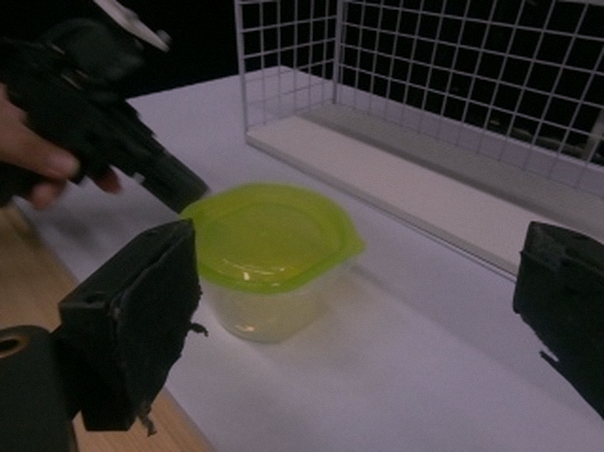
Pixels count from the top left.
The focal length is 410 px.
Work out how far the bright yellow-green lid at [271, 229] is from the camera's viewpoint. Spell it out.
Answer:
Twenty-five centimetres.
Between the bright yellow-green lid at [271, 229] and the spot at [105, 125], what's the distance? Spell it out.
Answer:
Twelve centimetres.
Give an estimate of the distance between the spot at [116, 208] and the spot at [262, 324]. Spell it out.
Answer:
Twenty-one centimetres.
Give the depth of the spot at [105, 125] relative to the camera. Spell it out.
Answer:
Twenty-six centimetres.
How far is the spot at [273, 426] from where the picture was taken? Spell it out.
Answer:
Twenty-one centimetres.
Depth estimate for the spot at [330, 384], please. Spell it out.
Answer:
Twenty-three centimetres.
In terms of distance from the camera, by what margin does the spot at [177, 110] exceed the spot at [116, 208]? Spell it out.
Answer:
Nineteen centimetres.
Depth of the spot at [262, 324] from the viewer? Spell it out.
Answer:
Twenty-four centimetres.
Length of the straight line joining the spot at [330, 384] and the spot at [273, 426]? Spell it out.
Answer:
Four centimetres.
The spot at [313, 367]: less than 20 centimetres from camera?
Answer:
No.
